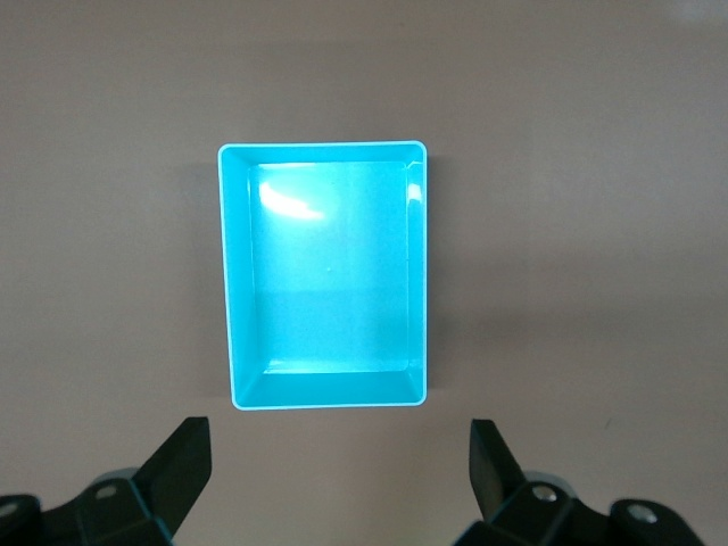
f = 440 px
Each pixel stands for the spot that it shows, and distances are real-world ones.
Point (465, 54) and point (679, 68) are 0.299m apart.
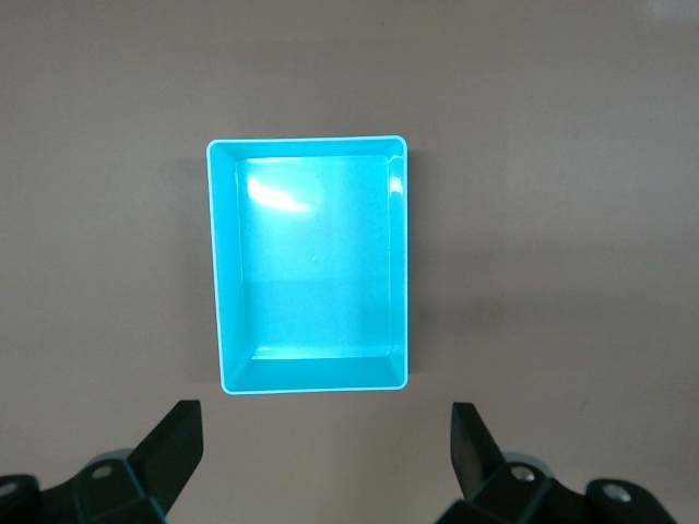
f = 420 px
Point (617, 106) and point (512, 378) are 0.433m apart.
